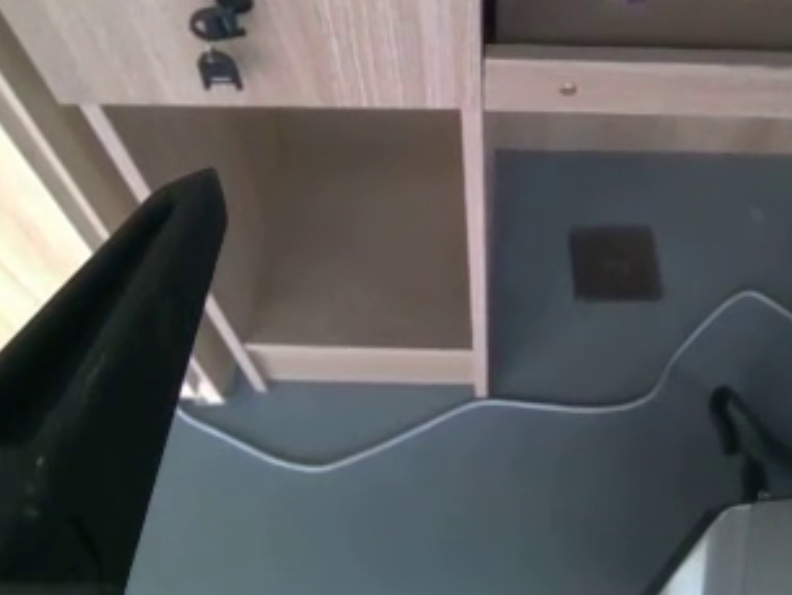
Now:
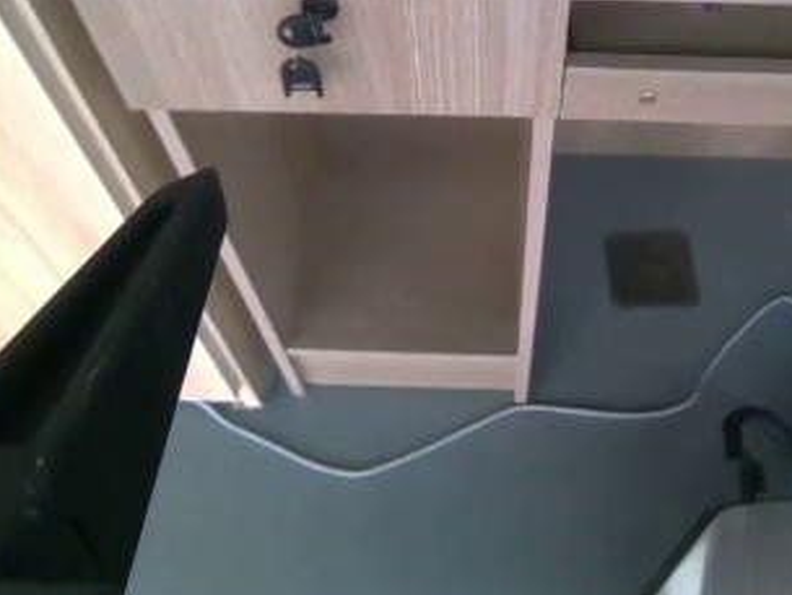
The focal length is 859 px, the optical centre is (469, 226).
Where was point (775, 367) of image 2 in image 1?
[735, 361]
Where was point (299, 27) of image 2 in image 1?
[212, 20]
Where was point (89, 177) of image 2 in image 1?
[25, 172]
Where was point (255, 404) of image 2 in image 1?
[217, 399]
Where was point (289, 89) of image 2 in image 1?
[208, 83]
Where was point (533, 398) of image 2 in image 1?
[494, 393]
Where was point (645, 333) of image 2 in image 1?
[606, 328]
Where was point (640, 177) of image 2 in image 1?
[604, 174]
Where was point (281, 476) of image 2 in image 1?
[242, 471]
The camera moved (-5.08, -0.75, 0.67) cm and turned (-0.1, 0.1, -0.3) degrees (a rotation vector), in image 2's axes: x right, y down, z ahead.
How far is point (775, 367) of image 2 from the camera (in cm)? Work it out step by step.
Same point in image 1: (735, 361)
Lens distortion: small
With the camera's turn undone = (735, 361) rotated by (0.1, -0.1, 0.3) degrees = (733, 361)
Parallax in x = 733 − 775 = -42 px
Pixels from centre = 733 − 469 = 264 px
Depth = (focal length × move right − pixels from centre × move ahead) / parallax = (859 × (-5.08) − 264 × 0.67) / (-42) = (-4363.72 − 176.88) / (-42) = -4540.6 / (-42) = 108.1 cm
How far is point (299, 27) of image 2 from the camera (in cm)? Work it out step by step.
Same point in image 1: (212, 20)
Lens distortion: small
With the camera's turn undone = (212, 20) rotated by (0.1, -0.1, 0.3) degrees = (211, 17)
Parallax in x = 211 − 299 = -88 px
Pixels from centre = 211 − 469 = -258 px
Depth = (focal length × move right − pixels from centre × move ahead) / parallax = (859 × (-5.08) − (-258) × 0.67) / (-88) = (-4363.72 − (-172.86)) / (-88) = -4190.86 / (-88) = 47.6 cm
